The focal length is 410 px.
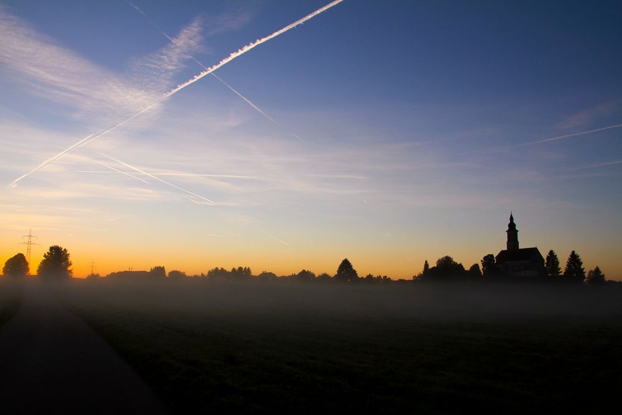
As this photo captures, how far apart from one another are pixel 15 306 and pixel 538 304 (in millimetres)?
84413

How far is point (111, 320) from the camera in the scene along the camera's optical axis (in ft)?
109

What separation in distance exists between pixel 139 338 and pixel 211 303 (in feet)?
171

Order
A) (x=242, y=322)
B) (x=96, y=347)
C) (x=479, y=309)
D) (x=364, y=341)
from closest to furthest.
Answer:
(x=96, y=347)
(x=364, y=341)
(x=242, y=322)
(x=479, y=309)

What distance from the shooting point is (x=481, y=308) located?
7150 centimetres

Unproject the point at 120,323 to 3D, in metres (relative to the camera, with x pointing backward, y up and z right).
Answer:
(-31.09, -8.79, -14.36)

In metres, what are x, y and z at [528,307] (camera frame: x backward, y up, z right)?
(-75.19, -18.30, 39.73)

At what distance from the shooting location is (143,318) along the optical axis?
36.9 m

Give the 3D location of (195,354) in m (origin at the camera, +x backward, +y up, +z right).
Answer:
(-18.12, -6.49, -5.08)

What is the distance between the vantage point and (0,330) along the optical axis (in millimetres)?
24672

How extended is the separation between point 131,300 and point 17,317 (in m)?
41.2

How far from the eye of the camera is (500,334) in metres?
30.8

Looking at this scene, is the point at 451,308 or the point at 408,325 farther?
the point at 451,308

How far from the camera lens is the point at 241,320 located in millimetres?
39594

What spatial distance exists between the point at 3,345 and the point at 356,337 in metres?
19.4

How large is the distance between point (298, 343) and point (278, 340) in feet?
5.15

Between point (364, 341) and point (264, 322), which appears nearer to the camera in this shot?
point (364, 341)

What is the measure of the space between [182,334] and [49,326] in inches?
372

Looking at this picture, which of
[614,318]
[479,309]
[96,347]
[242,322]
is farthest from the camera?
[479,309]

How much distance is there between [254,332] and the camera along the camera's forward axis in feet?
95.0

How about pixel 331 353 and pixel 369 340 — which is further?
pixel 369 340

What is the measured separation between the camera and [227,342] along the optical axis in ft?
75.6

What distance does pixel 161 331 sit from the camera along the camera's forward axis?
88.1 ft
